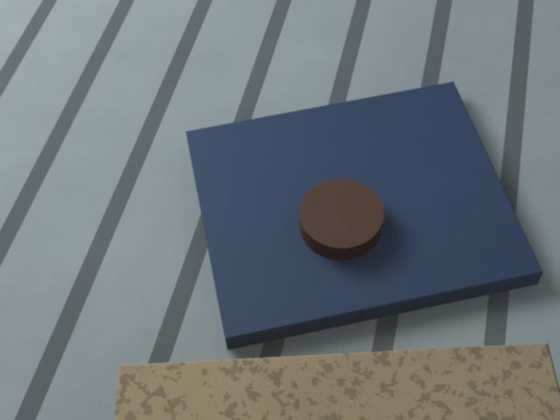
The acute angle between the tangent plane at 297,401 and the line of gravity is 90°.
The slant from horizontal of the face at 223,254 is 0°.
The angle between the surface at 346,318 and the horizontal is 89°.
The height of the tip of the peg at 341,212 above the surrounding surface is 0.9 cm.
